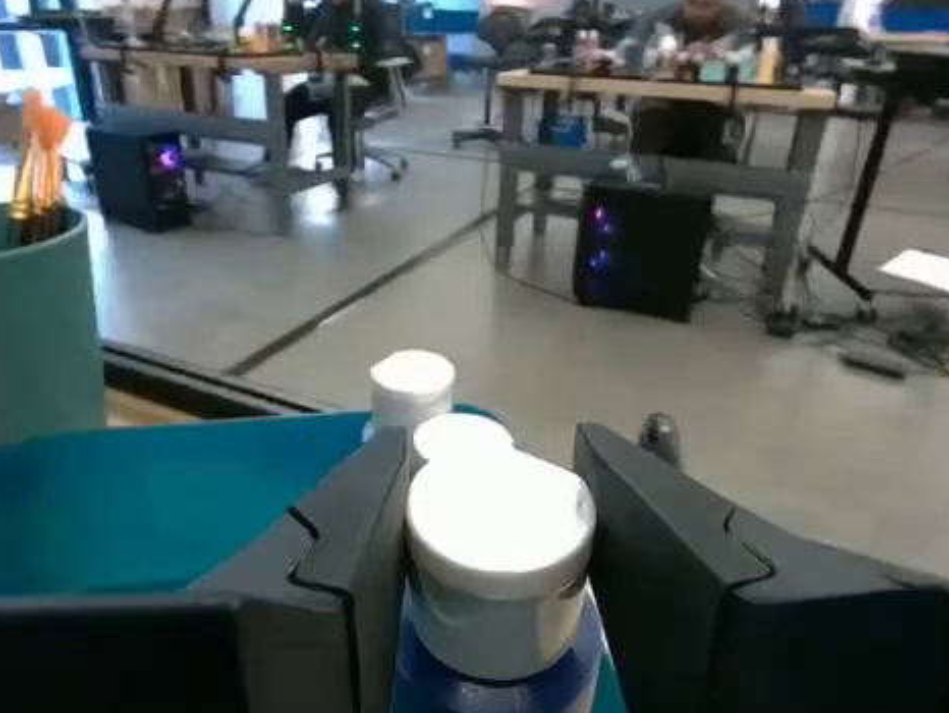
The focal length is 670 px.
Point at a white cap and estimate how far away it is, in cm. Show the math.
Pixel: (501, 506)
Edges: (408, 523), (593, 523)
Size in pixels = 593 - 408 = 185 px
Physical size: about 2.5 cm
Distance from the camera = focal length * physical size / size in pixels = 670 * 2.5 / 185 = 9.1 cm
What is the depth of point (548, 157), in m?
2.736
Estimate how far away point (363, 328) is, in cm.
240.1
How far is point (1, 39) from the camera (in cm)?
426.7
